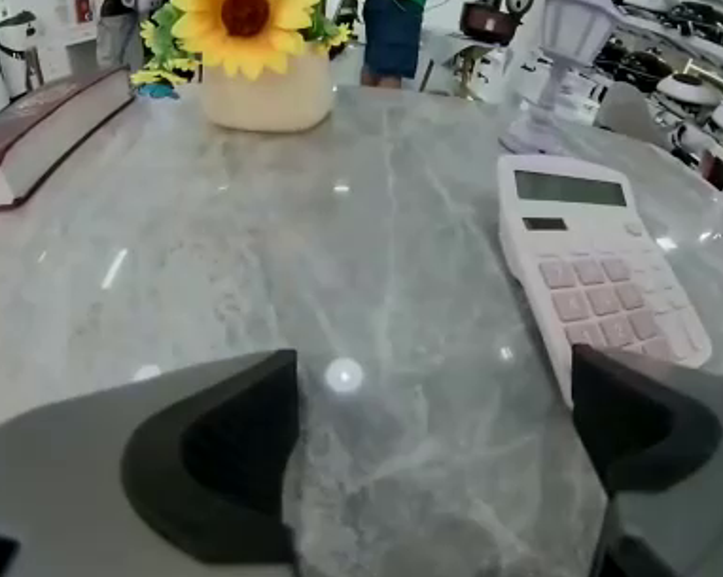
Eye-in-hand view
Q1. Please tell me the depth of the pale pot @ (267, 99) as seen from the camera. Tell me briefly.
A1. 20.6 cm or so.

Q2. depth of the calculator @ (595, 273)
Tell me briefly.
A2. Approximately 11.8 cm.

Q3. From this vantage point, how far off is the spot at (184, 112)? Tell me briefly.
A3. 25.9 cm.

Q4. What distance is the spot at (508, 148) from the camera at? Answer in a sentence.
A4. Its depth is about 24.1 cm.

Q5. I want to know how far the spot at (411, 122) is from the camera. Answer in a sentence.
A5. I'd say 26.6 cm.

